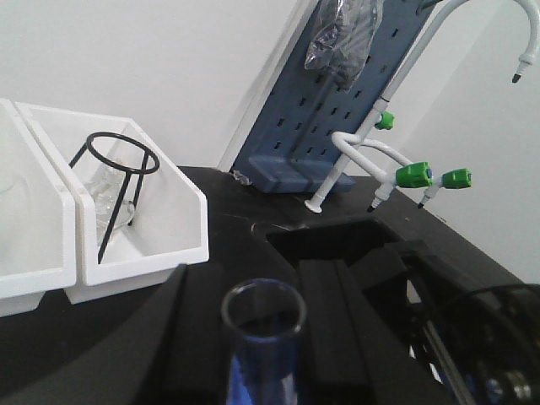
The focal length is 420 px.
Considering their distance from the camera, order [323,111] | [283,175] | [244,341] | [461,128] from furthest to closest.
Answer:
[461,128]
[323,111]
[283,175]
[244,341]

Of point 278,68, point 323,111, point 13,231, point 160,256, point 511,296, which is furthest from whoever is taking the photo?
point 323,111

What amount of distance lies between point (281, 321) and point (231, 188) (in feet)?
2.399

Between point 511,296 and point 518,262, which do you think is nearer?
point 511,296

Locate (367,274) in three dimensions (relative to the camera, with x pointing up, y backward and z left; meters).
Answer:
(-0.056, -0.261, -0.072)

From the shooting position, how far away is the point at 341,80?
828mm

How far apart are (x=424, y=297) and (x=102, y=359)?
21.1cm

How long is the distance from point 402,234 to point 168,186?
0.748 m

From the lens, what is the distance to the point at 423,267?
0.238 m

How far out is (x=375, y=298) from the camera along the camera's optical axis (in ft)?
0.833

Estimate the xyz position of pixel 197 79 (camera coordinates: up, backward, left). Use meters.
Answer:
(0.178, -0.700, 0.094)

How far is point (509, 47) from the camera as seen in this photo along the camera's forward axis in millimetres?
1193

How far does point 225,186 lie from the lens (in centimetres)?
81.9

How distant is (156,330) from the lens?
0.084 m

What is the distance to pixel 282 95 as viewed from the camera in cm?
82.4

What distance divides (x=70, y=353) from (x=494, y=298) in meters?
0.340

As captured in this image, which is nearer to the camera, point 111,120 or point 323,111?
point 111,120

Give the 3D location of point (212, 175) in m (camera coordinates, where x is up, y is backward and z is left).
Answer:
(0.021, -0.833, 0.083)

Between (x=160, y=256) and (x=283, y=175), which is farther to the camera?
(x=283, y=175)

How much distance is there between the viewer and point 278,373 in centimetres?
8.7

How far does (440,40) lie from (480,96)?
23.3 centimetres

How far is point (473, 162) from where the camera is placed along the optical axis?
49.77 inches
